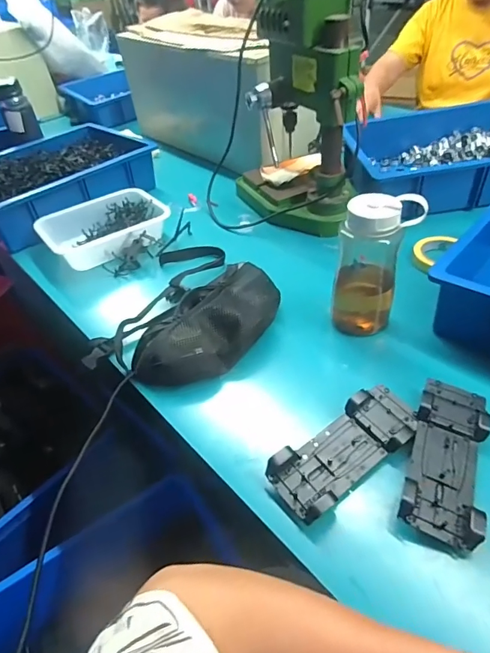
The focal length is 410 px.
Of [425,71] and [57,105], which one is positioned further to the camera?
[57,105]

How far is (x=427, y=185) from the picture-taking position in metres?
0.800

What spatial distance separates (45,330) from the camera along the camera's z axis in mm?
1158

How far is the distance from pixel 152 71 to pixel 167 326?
917 mm

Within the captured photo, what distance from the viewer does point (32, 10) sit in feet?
4.438

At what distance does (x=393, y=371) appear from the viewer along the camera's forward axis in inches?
25.53

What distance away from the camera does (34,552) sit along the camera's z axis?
1.043 m

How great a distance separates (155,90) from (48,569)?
1.264 m

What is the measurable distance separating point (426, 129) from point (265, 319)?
741mm

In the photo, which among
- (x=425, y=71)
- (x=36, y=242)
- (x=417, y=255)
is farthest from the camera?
(x=425, y=71)

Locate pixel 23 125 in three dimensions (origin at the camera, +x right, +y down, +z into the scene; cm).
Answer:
(-57.2, -51.7, 106.2)

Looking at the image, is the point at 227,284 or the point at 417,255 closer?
the point at 227,284

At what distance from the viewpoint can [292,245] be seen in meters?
0.876

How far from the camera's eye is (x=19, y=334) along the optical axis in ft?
3.804

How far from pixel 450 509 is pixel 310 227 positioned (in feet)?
1.941

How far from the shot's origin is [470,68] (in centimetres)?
123.0

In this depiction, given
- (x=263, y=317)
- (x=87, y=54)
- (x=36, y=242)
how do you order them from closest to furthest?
(x=263, y=317)
(x=36, y=242)
(x=87, y=54)

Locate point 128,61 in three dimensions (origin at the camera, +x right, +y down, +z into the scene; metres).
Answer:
(-0.335, -0.764, 1.188)

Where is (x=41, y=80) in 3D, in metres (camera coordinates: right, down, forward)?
(-0.724, -0.876, 1.465)

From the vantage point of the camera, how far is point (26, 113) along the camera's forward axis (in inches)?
42.22

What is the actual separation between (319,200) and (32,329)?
0.854 metres

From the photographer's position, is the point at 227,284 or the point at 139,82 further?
the point at 139,82

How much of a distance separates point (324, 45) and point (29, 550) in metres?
1.268
